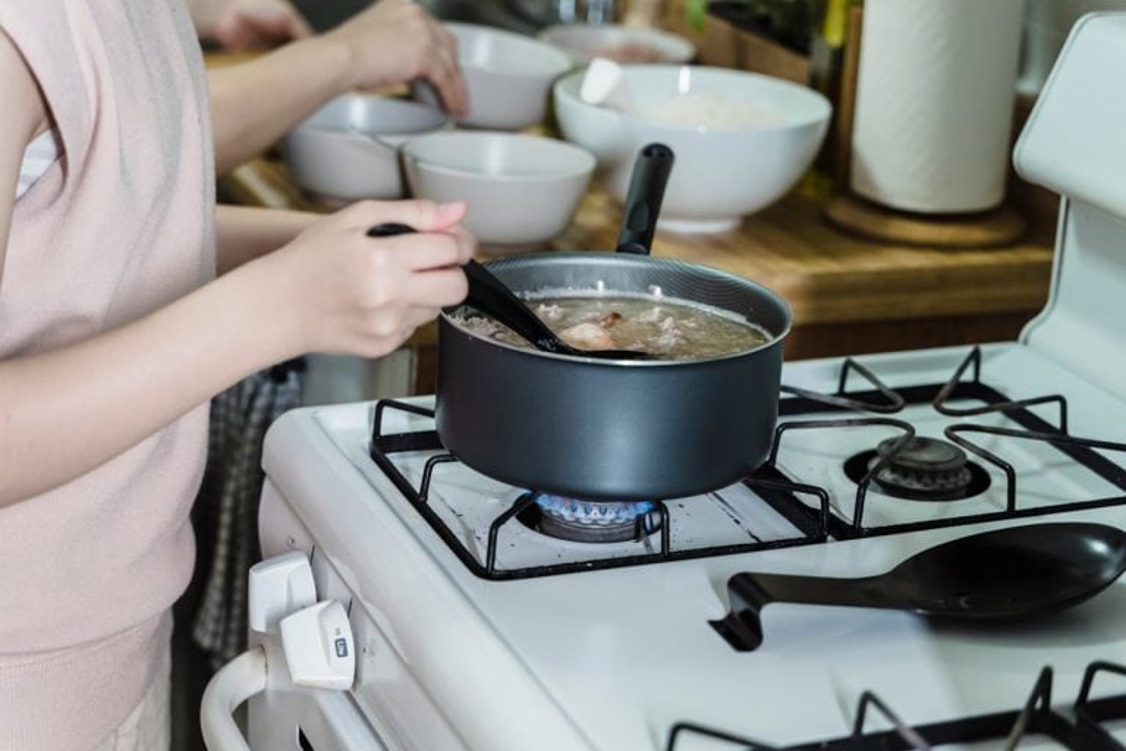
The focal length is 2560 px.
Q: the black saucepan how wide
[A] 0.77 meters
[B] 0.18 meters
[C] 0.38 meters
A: B
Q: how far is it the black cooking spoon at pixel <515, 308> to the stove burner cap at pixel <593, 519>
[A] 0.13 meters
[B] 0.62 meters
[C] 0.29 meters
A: A
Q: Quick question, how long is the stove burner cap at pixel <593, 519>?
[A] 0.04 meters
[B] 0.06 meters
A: B
